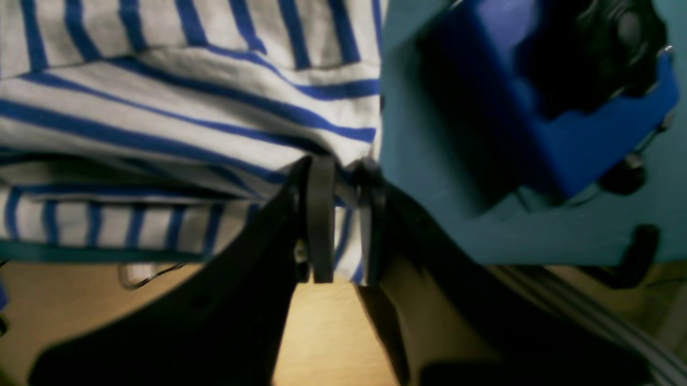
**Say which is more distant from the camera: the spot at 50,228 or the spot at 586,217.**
The spot at 586,217.

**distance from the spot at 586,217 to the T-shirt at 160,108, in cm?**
29.6 cm.

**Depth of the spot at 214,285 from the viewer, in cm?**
6.0 cm.

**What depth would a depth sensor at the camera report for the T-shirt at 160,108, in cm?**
11.1 cm.

